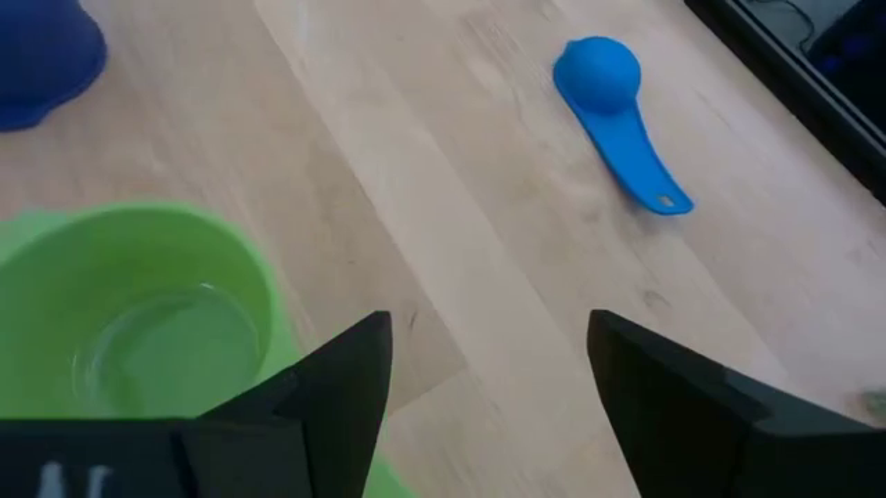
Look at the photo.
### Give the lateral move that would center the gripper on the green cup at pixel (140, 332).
left by 4.7 inches

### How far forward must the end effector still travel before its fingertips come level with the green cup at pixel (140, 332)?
1.8 inches

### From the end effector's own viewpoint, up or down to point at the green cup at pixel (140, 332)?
down

